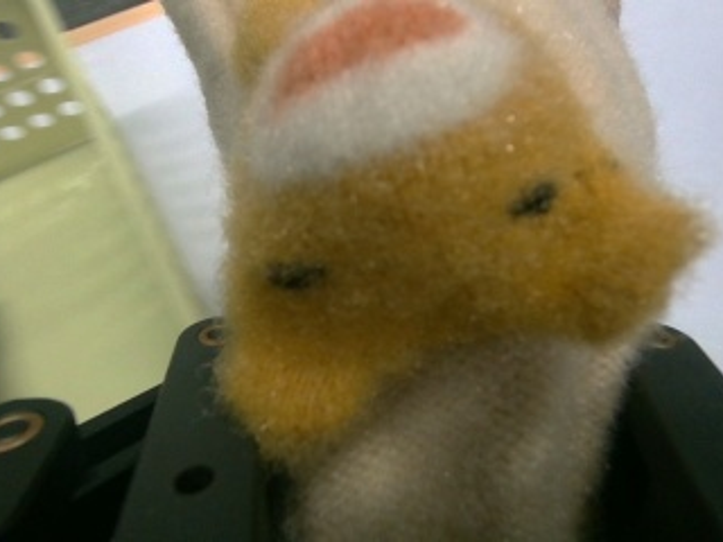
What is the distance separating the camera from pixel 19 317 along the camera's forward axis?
0.227 metres

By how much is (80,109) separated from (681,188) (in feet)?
1.026

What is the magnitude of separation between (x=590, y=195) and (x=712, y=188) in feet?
0.853

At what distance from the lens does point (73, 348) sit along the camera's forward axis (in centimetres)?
22.2

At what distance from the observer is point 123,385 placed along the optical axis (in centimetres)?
21.5

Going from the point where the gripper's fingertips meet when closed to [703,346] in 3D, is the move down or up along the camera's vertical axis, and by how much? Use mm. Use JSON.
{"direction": "down", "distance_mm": 29}

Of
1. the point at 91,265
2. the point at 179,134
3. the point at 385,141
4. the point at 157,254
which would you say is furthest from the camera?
the point at 179,134

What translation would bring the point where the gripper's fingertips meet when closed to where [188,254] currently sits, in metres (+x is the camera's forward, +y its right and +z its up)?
(0.128, -0.098, 0.015)

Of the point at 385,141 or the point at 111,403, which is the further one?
the point at 111,403

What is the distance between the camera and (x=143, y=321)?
0.741 ft

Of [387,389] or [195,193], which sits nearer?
[387,389]

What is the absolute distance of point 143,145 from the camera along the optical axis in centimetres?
26.3

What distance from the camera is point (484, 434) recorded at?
60mm

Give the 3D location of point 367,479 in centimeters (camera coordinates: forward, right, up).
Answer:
(6.1, 0.1, -2.6)

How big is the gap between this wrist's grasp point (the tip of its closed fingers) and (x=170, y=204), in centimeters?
18.1

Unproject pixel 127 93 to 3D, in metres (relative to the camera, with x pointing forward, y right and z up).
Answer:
(0.276, -0.131, 0.100)

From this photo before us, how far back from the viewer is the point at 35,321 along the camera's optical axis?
0.742ft

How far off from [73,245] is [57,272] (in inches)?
0.59

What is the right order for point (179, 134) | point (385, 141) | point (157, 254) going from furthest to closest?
point (179, 134) → point (157, 254) → point (385, 141)

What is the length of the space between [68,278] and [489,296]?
0.236 m

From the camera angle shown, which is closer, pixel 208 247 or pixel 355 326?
pixel 355 326

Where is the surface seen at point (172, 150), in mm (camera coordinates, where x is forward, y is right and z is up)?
(262, -100, 64)

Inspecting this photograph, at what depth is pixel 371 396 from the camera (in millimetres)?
60

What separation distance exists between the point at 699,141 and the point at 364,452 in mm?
292

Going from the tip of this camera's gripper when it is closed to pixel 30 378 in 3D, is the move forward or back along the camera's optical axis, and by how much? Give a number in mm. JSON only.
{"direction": "forward", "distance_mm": 104}

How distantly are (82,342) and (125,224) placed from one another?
6.0 centimetres

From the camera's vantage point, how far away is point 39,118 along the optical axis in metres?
0.240
